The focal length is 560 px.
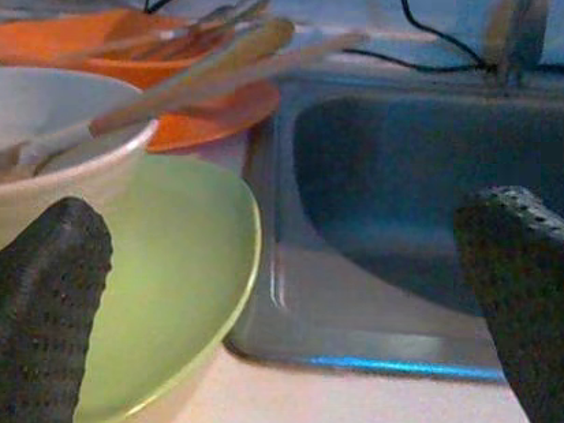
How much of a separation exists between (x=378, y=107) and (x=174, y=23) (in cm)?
20.6

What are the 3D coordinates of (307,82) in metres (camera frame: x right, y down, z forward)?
(0.025, -0.125, 0.534)

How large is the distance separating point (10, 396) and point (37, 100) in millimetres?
230

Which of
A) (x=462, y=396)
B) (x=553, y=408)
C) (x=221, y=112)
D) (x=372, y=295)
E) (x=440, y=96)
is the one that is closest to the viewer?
(x=553, y=408)

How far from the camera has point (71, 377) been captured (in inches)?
3.17

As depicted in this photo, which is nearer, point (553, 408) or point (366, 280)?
point (553, 408)

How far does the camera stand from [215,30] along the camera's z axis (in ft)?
1.434

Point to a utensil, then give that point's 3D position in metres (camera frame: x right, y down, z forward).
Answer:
(139,104), at (-0.059, -0.044, 0.222)

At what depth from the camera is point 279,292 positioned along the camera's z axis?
241 mm

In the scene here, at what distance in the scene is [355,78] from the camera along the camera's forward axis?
559 millimetres

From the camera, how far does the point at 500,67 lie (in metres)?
0.561

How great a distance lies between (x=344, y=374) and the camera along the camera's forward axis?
0.673ft

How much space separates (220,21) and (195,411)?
0.345m

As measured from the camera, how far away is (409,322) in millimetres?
234

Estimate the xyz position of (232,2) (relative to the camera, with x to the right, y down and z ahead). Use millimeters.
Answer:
(-52, -221, 569)

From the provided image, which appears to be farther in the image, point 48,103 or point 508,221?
point 48,103

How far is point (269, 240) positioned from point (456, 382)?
0.356ft

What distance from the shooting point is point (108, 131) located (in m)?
0.220
